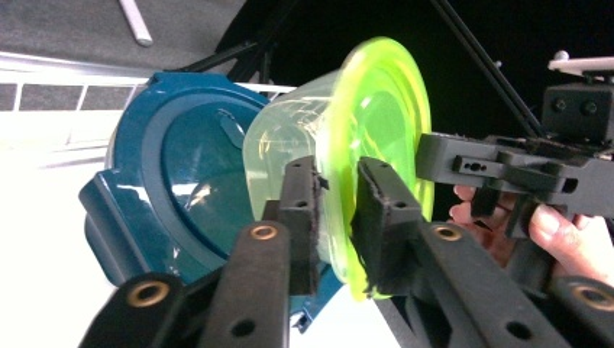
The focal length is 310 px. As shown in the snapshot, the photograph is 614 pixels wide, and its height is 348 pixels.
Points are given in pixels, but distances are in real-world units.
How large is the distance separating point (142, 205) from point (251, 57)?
1323 mm

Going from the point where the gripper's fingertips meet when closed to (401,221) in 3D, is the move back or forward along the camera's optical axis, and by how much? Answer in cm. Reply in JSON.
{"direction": "back", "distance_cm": 3.9}

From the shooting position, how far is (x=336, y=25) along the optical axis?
3.987 ft

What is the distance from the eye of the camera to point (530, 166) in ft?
0.521

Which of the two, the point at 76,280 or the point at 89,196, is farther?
the point at 76,280

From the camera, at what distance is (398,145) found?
17.1cm

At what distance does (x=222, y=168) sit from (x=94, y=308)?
0.807 feet

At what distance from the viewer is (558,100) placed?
20.2 centimetres

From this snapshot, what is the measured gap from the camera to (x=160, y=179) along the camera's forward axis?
0.459 ft

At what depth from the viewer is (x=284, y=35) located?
1320mm

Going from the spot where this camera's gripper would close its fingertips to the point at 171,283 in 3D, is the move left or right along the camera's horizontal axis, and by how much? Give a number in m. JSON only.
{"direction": "left", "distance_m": 0.035}

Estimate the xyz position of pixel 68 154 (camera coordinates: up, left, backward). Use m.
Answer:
(0.022, 0.279, -0.366)

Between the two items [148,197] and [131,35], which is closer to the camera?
[148,197]

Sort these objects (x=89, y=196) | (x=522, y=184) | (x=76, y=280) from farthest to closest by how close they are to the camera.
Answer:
1. (x=76, y=280)
2. (x=522, y=184)
3. (x=89, y=196)

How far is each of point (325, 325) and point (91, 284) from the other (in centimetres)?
32.9

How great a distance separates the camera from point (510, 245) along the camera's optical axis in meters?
0.233

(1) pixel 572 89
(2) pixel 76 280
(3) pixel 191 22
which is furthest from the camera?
(3) pixel 191 22

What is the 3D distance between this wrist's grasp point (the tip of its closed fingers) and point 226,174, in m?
0.076

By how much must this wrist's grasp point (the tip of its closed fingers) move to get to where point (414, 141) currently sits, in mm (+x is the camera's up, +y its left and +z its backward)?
(24, -50, -61)

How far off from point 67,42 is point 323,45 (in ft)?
3.215

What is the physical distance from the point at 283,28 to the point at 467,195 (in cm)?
122.8

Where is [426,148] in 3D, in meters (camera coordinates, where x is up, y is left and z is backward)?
(0.013, -0.063, -0.163)

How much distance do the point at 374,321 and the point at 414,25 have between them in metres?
0.982

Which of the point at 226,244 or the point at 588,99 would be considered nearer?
the point at 226,244

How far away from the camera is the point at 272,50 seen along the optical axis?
136.0 cm

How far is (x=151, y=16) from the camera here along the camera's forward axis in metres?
1.556

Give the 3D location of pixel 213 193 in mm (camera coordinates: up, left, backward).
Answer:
(-10, 45, -155)
